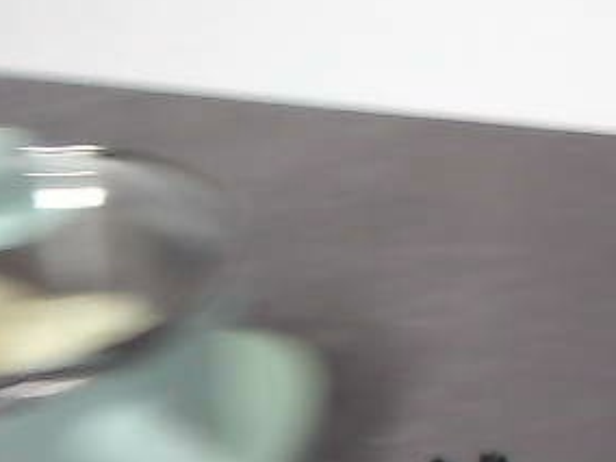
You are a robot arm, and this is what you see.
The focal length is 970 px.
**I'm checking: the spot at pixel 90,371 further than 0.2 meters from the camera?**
Yes.

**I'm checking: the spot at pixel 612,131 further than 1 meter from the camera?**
No.

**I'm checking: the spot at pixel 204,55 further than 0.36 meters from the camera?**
Yes.

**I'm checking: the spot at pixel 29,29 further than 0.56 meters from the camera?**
Yes.

